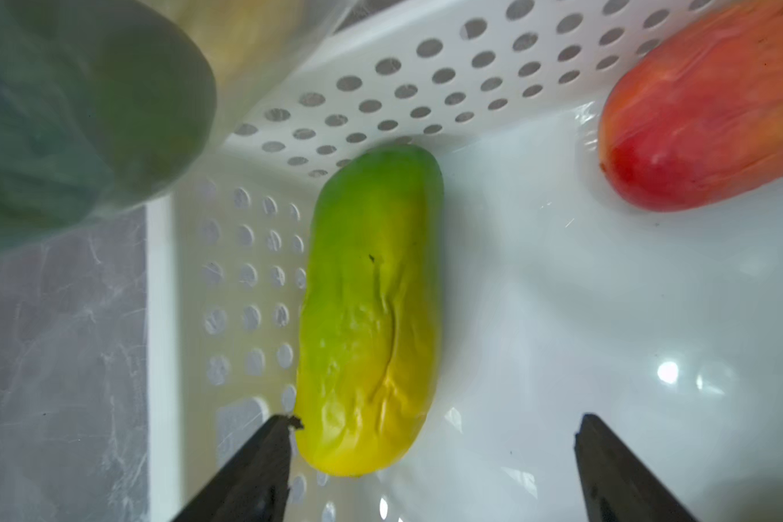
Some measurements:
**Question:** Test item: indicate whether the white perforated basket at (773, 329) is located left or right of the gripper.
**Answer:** right

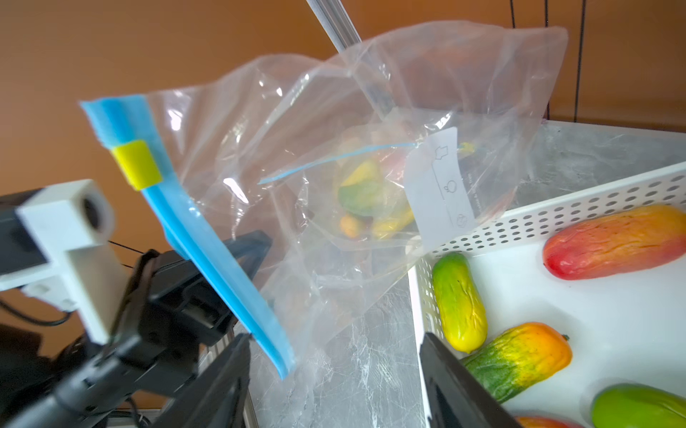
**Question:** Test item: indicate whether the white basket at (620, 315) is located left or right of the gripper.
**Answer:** right

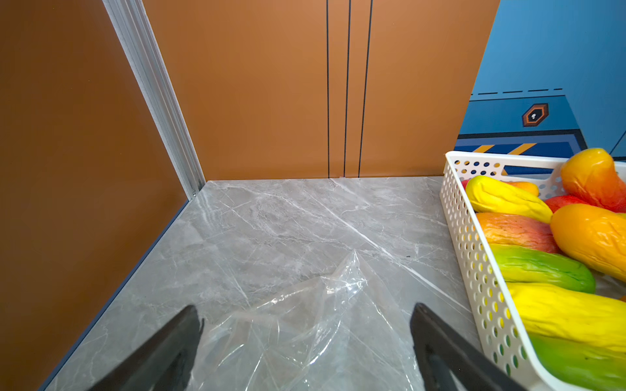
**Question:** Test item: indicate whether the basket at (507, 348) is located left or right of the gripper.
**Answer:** right

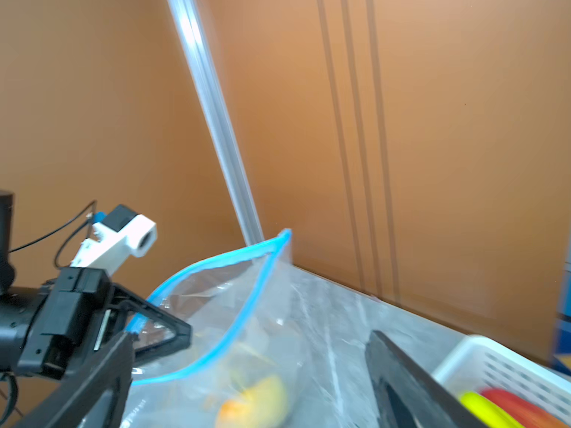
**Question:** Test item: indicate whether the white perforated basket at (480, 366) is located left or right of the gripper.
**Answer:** right

